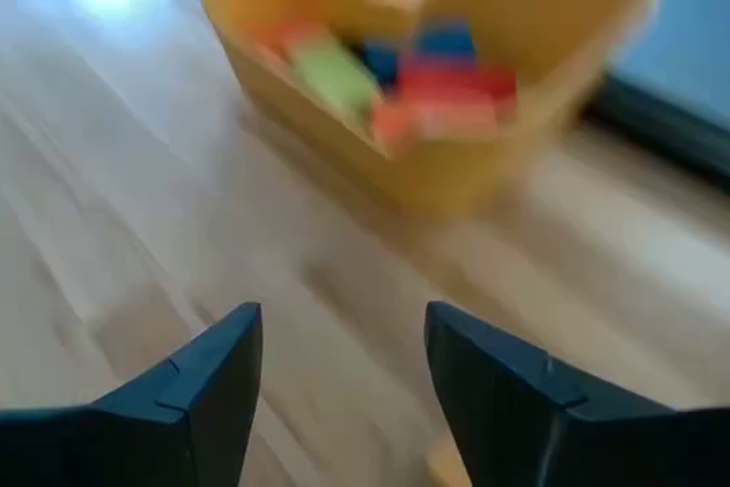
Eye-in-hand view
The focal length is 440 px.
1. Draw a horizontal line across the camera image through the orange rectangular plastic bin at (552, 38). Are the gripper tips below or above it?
below
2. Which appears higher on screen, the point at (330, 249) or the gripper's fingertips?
the point at (330, 249)
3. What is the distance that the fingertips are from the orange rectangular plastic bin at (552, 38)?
around 209 mm
